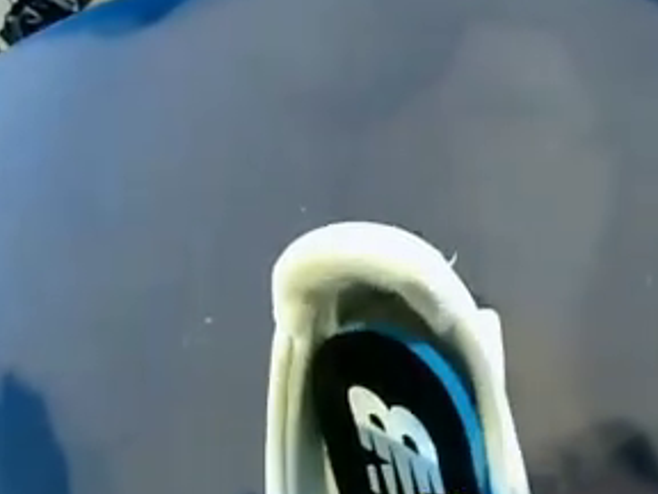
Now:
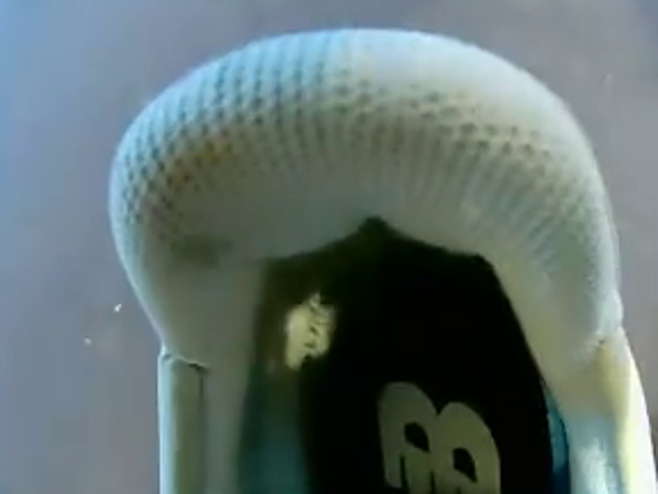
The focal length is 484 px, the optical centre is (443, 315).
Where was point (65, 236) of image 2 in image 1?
[164, 271]
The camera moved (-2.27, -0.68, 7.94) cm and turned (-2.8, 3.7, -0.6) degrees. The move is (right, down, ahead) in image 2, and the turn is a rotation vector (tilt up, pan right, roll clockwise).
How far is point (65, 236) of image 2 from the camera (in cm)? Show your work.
Match in image 1: (164, 271)
Lens distortion: too large to triangulate
Estimated depth ≈ 14.2 cm
